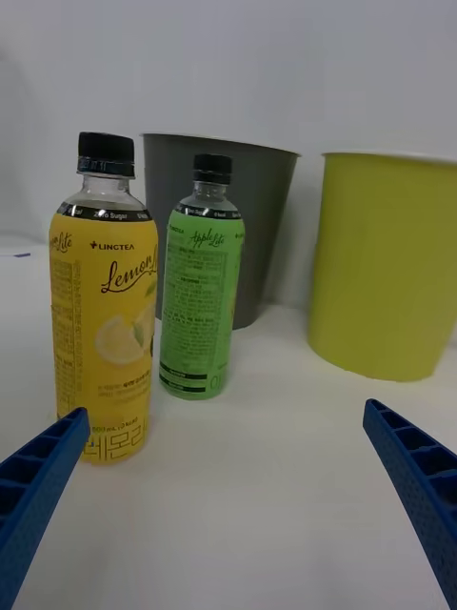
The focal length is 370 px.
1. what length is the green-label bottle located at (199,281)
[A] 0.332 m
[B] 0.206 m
[B] 0.206 m
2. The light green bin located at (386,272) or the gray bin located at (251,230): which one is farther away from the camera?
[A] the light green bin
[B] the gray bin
[B] the gray bin
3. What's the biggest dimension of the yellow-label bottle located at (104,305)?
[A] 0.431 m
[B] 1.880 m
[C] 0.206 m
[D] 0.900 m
[C] 0.206 m
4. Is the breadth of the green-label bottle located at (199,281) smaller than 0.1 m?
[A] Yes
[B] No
[A] Yes
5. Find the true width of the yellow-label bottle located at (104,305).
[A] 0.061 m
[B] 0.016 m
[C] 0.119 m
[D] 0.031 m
[A] 0.061 m
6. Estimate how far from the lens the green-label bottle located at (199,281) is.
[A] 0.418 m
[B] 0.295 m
[B] 0.295 m
